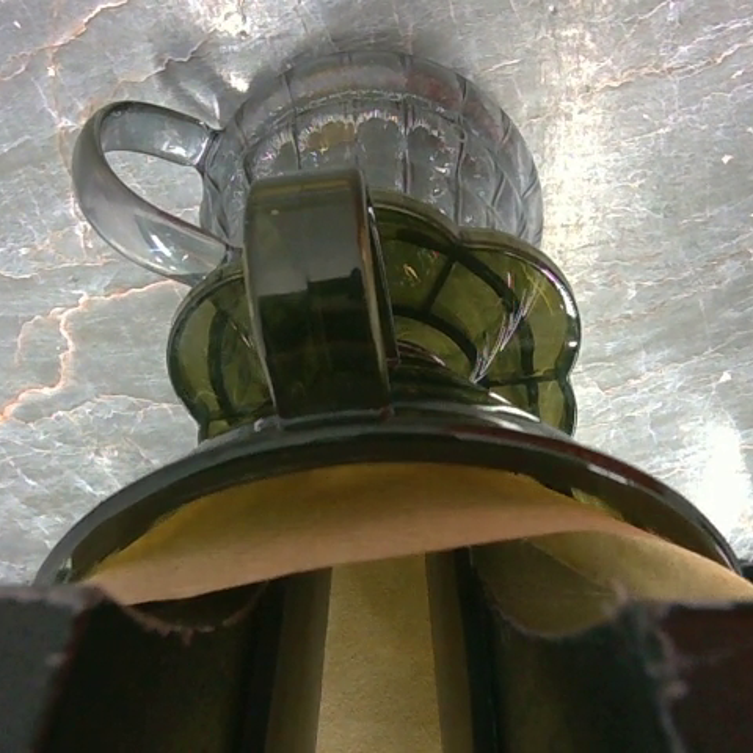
The brown filter at <371, 526> is located 84 mm from the end effector's fingertips.
